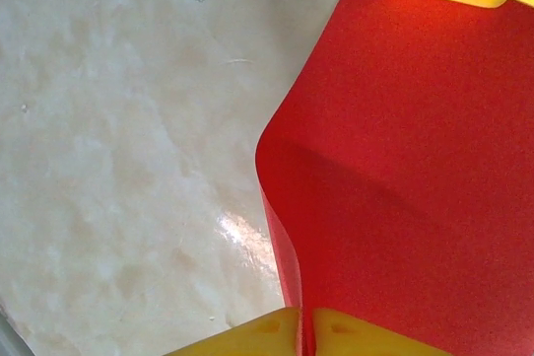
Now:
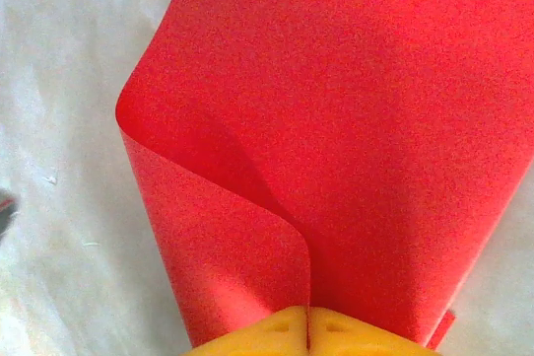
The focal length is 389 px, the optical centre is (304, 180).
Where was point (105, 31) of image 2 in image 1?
out of view
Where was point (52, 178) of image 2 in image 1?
out of view
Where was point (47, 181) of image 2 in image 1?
out of view
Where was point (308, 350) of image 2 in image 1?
on the gripper
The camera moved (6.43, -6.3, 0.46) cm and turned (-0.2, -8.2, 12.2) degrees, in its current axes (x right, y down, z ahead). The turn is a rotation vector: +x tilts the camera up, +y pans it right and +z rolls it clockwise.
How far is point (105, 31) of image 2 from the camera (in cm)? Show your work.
Same point in image 1: out of view, so can't triangulate
Estimated depth ~ 12.6 cm
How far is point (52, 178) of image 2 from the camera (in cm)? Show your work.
Same point in image 1: out of view, so can't triangulate
Estimated depth ~ 14.9 cm
